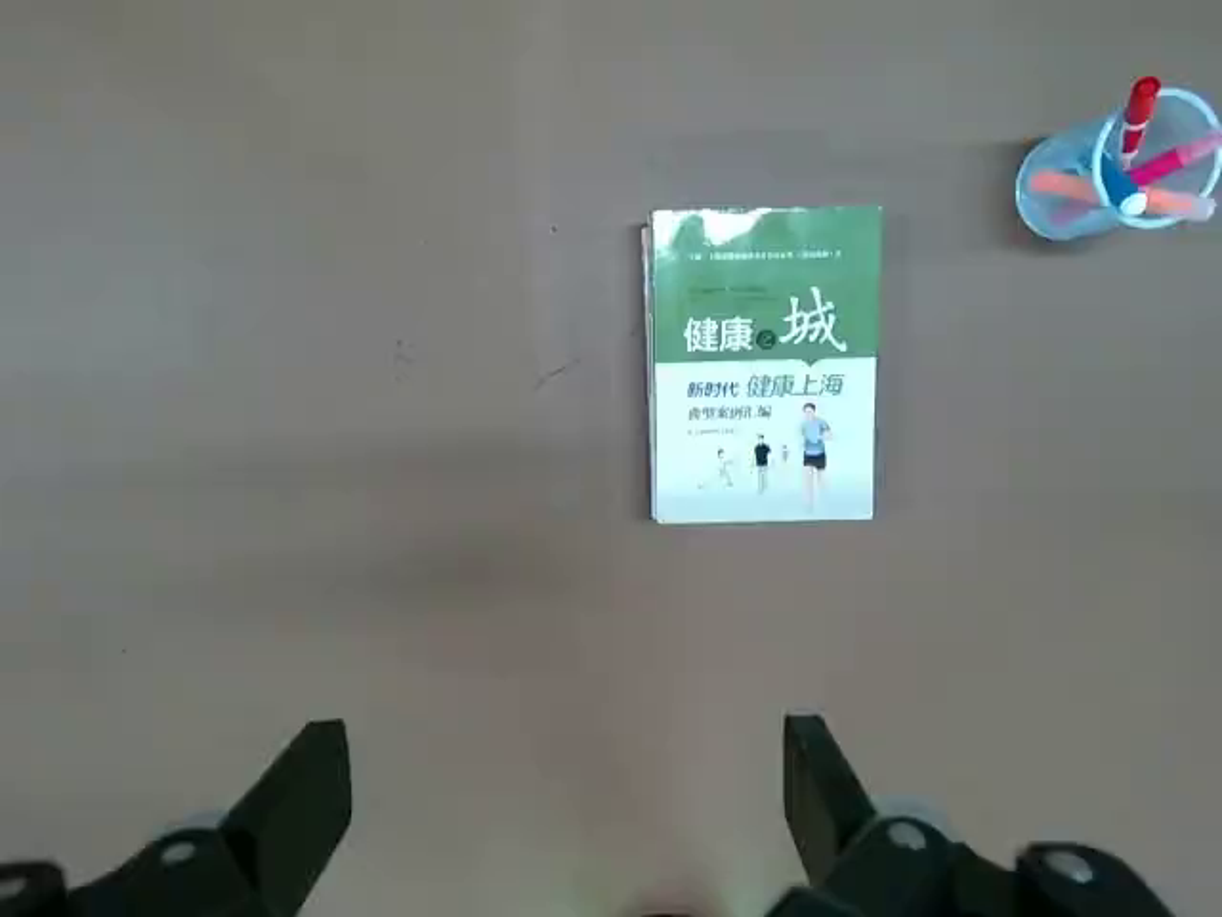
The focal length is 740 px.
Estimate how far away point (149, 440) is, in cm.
61.3
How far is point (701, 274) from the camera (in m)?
0.557
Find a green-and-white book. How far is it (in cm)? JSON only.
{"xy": [764, 365], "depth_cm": 57.1}
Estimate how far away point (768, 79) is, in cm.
57.5
